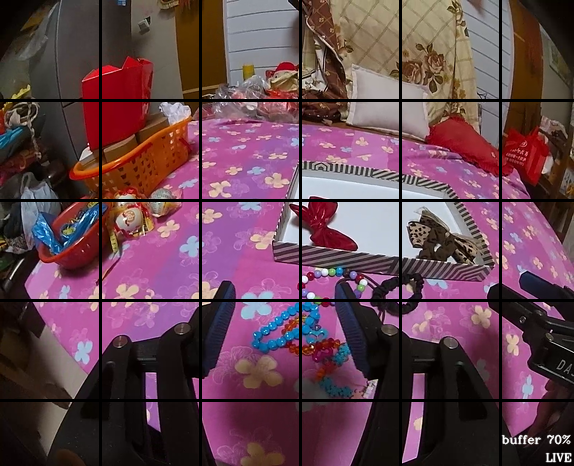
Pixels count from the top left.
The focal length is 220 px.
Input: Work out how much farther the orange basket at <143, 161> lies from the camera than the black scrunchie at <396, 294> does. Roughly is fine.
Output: approximately 13 cm
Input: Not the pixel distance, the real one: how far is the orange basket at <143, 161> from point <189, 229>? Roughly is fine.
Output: approximately 20 cm
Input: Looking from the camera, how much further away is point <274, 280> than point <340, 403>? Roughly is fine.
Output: approximately 11 cm
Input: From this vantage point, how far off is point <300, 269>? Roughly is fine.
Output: approximately 27 cm
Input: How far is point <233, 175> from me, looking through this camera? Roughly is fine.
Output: approximately 46 cm
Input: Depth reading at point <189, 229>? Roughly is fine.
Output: approximately 33 cm
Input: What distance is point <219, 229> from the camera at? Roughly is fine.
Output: approximately 33 cm
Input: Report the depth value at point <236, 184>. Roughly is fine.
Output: approximately 41 cm
